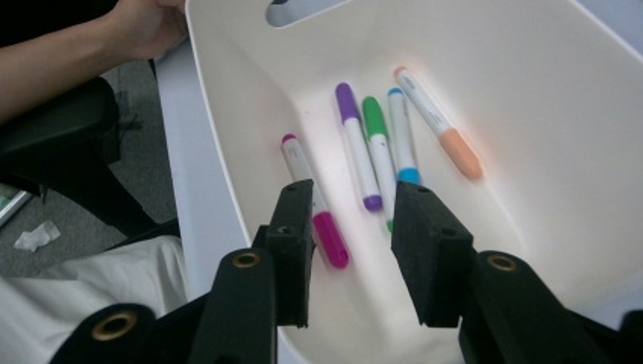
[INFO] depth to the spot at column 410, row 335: 0.236 meters.
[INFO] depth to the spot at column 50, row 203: 1.195 meters.
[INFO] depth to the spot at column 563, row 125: 0.195 meters.
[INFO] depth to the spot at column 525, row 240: 0.245 meters.
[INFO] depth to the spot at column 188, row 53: 0.406 meters.
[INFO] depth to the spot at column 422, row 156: 0.288 meters.
